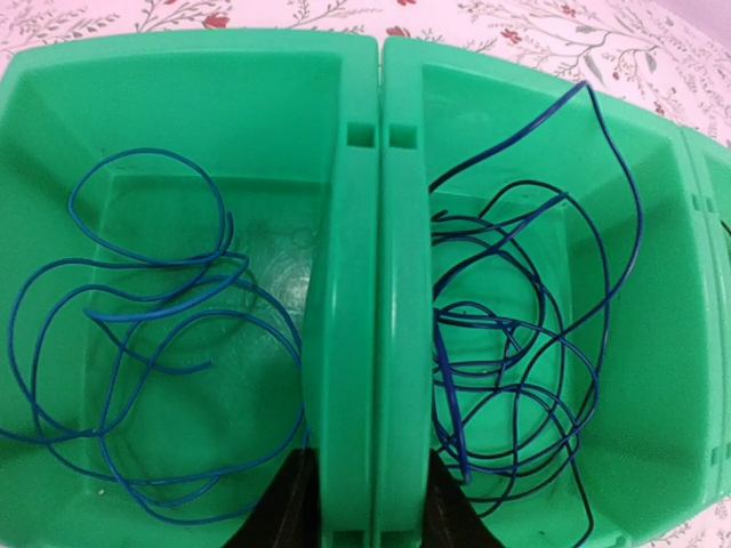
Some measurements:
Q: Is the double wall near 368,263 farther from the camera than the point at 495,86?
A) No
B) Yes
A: A
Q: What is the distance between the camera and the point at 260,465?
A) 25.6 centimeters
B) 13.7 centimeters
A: B
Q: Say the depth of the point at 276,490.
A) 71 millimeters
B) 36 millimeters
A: A
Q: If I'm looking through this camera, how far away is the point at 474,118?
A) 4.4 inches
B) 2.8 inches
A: A
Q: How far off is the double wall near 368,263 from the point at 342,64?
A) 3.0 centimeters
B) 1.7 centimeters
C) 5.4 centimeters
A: C
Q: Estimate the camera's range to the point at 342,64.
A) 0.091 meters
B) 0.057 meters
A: A
